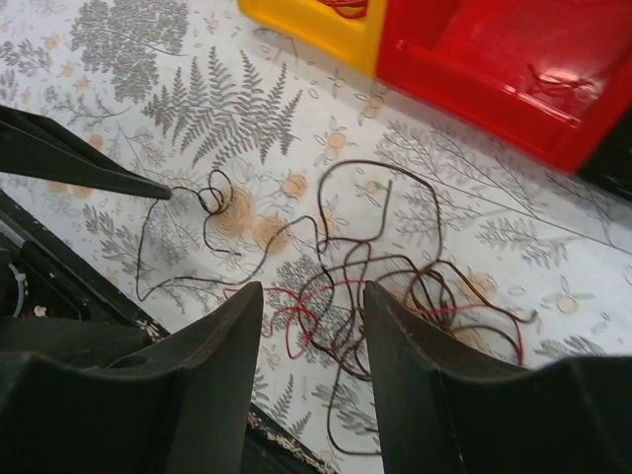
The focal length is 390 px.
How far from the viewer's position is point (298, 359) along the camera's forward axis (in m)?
0.273

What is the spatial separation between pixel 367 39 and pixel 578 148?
124mm

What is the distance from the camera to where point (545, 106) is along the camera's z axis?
0.183m

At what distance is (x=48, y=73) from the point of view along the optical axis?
40.3 cm

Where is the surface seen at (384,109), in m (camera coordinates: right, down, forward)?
(0.046, -0.089, 0.260)

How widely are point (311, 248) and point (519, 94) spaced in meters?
0.155

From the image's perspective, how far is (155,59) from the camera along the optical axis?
13.56 inches

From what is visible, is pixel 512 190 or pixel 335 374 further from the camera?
pixel 335 374

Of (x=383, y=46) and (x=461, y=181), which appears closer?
(x=383, y=46)

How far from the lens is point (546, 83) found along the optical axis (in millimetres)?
219

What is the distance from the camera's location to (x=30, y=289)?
0.383 metres

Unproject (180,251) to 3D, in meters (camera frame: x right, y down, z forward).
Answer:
(-0.112, 0.008, 0.320)

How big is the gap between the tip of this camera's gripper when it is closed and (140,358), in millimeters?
81

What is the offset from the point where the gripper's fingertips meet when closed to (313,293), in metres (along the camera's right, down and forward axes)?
(-0.001, 0.017, 0.122)

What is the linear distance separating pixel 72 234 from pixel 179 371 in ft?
1.232

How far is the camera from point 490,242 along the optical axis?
0.230 metres

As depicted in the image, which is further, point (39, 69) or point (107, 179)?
point (39, 69)

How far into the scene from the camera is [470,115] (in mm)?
208

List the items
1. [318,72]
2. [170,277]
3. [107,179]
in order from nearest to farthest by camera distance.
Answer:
[107,179] < [318,72] < [170,277]

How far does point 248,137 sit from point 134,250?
0.472 ft

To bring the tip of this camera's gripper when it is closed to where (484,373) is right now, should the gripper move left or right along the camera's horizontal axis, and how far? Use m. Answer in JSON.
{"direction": "right", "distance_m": 0.030}

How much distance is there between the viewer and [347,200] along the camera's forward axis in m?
0.266

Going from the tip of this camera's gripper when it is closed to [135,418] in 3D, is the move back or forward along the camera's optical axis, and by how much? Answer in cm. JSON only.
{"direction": "back", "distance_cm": 9.7}

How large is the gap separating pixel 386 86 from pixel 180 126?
7.21 inches

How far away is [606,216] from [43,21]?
0.542 metres

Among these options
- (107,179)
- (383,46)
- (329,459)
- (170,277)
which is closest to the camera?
(107,179)

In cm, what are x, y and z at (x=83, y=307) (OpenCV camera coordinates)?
(-22.1, 6.3, 36.5)
